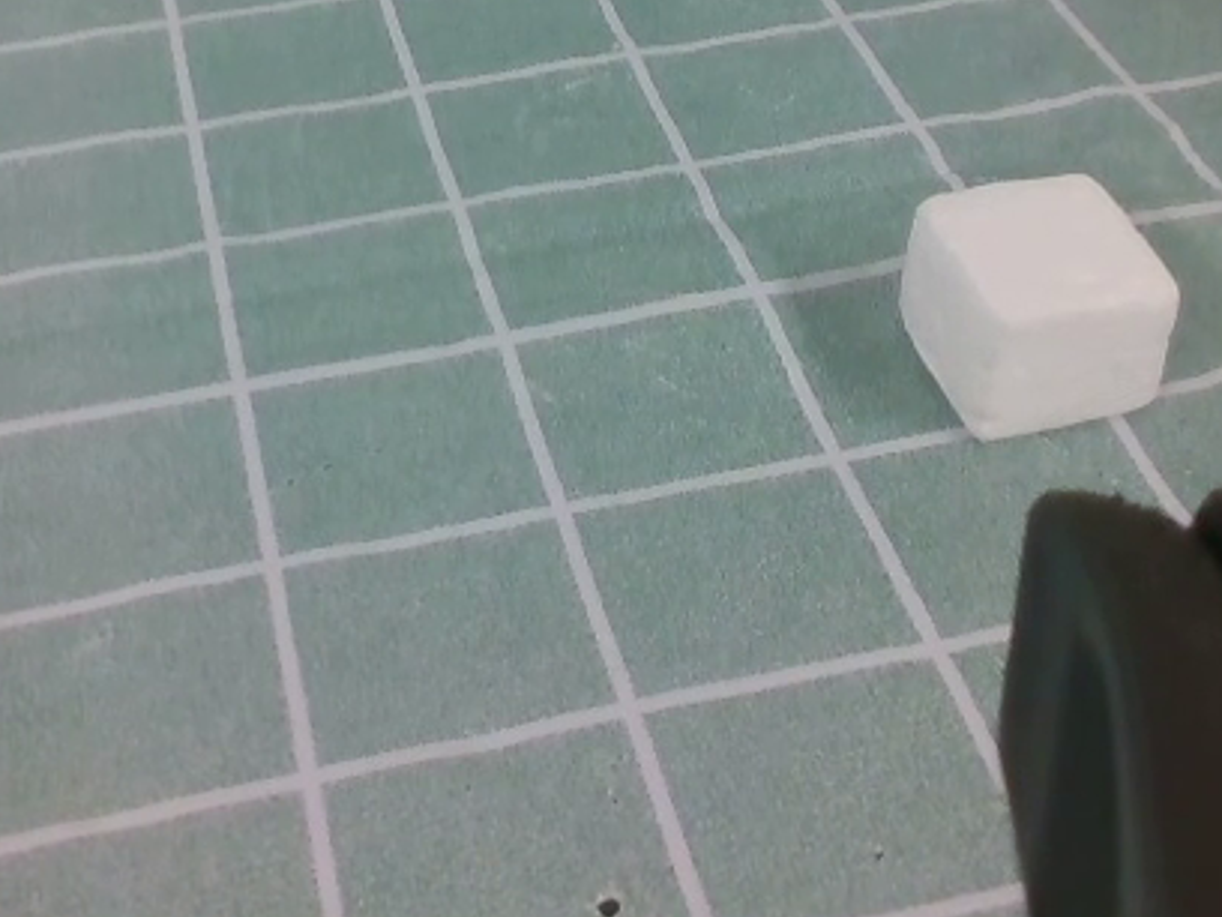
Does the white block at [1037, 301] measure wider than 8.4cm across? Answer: Nope.
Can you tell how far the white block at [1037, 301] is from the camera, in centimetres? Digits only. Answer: 30.5
